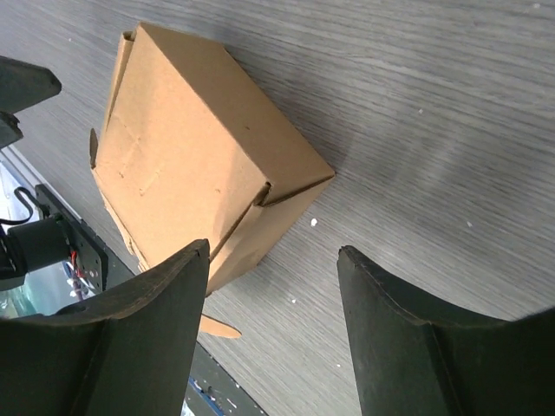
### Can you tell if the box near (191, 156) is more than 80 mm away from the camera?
Yes.

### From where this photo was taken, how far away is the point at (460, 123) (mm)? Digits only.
138

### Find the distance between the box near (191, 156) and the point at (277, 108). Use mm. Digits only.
62

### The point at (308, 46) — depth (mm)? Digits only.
172

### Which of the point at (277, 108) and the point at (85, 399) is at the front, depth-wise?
point at (85, 399)

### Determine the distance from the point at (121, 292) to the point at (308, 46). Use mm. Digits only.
145

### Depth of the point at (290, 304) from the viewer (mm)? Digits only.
232

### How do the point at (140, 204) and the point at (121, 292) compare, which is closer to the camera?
point at (121, 292)

